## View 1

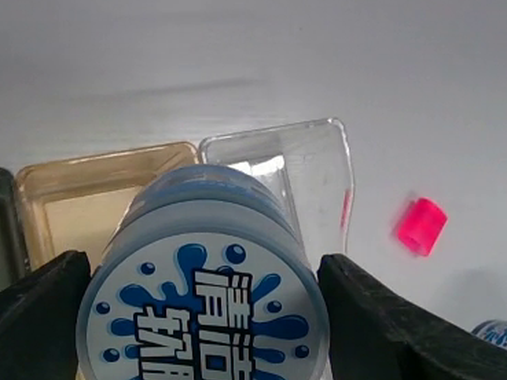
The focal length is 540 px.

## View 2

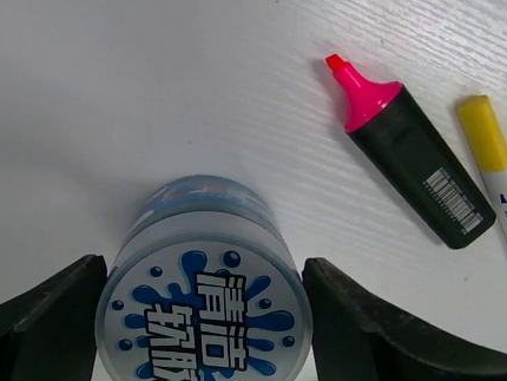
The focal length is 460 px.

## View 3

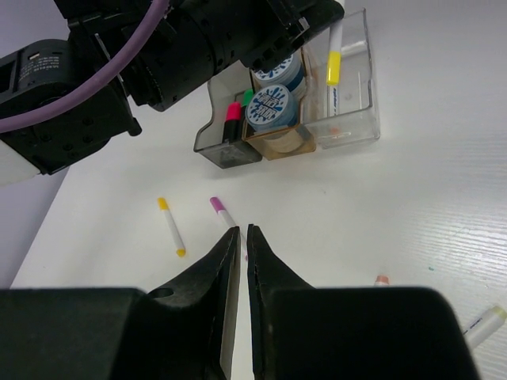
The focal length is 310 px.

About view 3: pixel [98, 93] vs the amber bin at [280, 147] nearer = pixel [98, 93]
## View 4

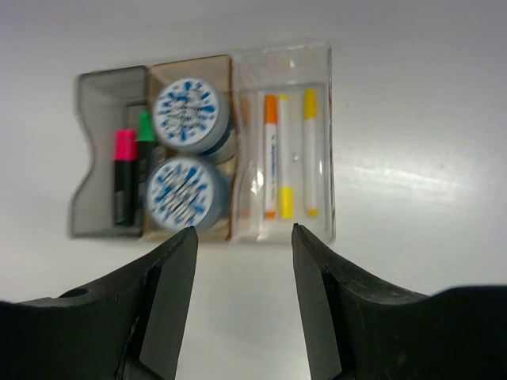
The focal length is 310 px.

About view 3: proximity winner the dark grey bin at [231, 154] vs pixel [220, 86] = the dark grey bin at [231, 154]
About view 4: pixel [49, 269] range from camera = 37.1 cm
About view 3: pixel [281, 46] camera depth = 25.8 cm
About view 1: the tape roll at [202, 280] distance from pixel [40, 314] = 3.9 cm
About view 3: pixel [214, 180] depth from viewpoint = 49.0 cm
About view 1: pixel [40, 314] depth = 10.6 cm
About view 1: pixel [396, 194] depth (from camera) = 36.6 cm
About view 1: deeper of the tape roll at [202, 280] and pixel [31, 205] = pixel [31, 205]
